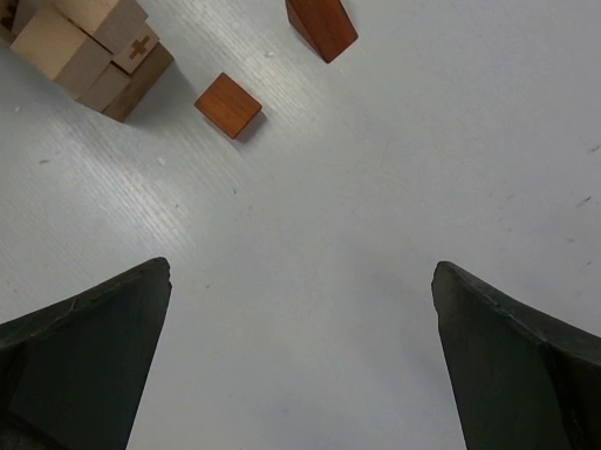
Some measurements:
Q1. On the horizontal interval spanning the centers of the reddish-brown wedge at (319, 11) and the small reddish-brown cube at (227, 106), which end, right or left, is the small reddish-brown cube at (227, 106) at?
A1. left

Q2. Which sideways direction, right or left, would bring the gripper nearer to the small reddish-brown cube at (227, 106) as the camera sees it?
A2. left

